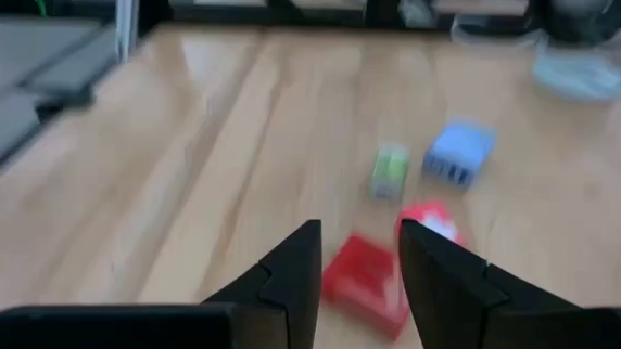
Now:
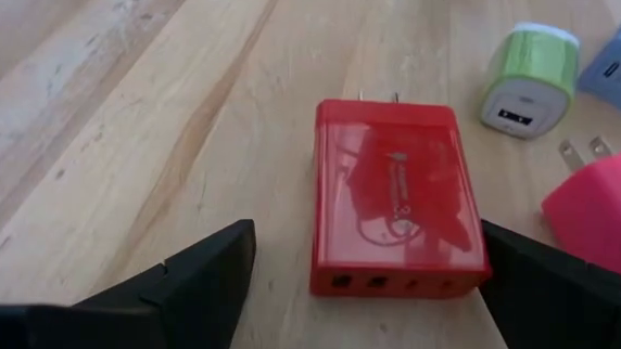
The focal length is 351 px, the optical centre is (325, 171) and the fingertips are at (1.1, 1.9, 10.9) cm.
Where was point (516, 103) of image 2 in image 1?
[382, 189]
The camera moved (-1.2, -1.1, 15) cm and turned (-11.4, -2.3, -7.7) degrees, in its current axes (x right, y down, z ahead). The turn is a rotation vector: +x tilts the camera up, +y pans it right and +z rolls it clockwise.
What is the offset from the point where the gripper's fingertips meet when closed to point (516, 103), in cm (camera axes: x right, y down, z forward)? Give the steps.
In image 1: (382, 189)
Lens distortion: small
Corrected for the turn = (382, 189) rotated by (11.4, 2.3, 7.7) degrees = (399, 127)
Shift in x = 399 - 516 = -117 px
Pixels from centre = 399 - 325 = 74 px
Depth = (focal length · move right - pixels from centre · move ahead) / shift = (351 · (-1.2) - 74 · 15) / (-117) = (-421.2 - 1110) / (-117) = -1531.2 / (-117) = 13.1 cm
Right of the camera = (x - centre x) · depth / focal length = (516 - 325) · 13.1 / 351 = 7.1 cm
Down from the camera = (y - centre y) · depth / focal length = (103 - 171) · 13.1 / 351 = -2.5 cm
Offset = (right, down, depth) - fingertips = (7.1, -2.5, 13.1) - (1.1, 1.9, 10.9) = (6.0, -4.4, 2.2) cm
Would closing now pinch that exact spot? no
